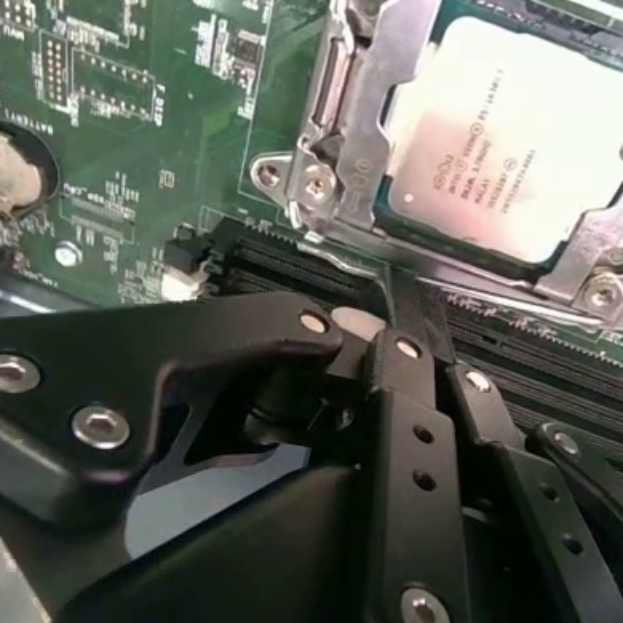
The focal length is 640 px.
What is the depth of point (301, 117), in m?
0.142
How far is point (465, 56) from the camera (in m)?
0.119
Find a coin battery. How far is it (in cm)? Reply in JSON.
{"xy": [11, 168], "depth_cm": 16.1}
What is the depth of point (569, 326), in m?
0.160
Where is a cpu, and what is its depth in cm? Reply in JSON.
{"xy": [513, 141], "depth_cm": 12.7}
